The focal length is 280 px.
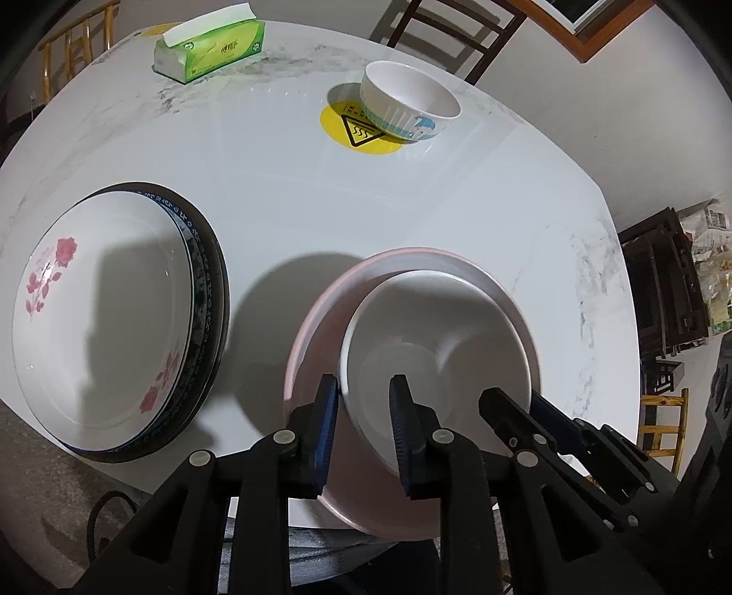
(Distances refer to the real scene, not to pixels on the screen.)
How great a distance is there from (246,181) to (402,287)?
166 millimetres

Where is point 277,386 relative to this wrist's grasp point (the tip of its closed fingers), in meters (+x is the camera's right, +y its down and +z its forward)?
(-0.058, 0.015, 0.045)

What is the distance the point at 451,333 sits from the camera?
171 millimetres

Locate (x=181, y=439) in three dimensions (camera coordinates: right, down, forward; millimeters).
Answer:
(-122, 85, 144)

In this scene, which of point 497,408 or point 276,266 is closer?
point 497,408

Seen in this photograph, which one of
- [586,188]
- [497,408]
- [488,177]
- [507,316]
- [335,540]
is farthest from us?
[586,188]

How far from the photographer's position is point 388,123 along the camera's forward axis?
0.238 metres

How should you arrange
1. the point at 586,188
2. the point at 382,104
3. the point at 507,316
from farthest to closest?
1. the point at 586,188
2. the point at 382,104
3. the point at 507,316

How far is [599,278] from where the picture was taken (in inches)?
14.81

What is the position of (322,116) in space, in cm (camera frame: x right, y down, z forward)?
(-4.6, -21.2, 25.1)

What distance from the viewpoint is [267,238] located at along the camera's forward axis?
0.653ft

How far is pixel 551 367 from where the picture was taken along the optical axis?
0.884 ft

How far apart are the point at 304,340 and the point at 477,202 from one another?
0.274m

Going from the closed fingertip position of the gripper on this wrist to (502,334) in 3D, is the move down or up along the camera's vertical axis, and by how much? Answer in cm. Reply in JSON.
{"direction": "up", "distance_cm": 2.0}

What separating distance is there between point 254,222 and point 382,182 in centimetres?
12.6

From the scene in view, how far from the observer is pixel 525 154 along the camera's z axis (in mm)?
388

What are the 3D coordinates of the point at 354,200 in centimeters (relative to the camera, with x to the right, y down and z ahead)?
(-0.9, -9.7, 23.3)

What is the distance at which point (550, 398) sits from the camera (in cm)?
25.8

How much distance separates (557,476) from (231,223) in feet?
0.776

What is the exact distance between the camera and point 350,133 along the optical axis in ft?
0.840

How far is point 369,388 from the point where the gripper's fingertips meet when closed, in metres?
0.033

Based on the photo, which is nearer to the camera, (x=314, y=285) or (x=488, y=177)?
(x=314, y=285)

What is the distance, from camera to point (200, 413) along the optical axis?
0.503 ft

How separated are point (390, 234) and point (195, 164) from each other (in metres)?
0.190

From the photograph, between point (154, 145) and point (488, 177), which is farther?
point (488, 177)

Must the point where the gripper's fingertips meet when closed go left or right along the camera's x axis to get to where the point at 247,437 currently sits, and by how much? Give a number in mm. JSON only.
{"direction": "left", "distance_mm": 77}

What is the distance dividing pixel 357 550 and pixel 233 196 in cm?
31.9
